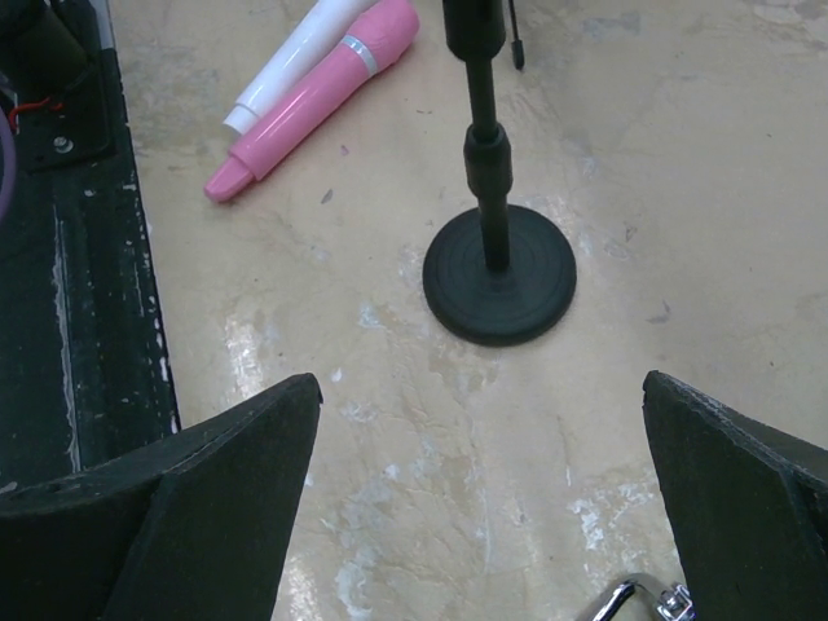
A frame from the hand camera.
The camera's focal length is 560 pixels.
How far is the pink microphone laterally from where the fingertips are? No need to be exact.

8 centimeters left.

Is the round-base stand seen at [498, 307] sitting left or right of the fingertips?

Right.

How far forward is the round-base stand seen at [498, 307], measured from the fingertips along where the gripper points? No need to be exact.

19 centimeters.

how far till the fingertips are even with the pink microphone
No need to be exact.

41 centimeters.

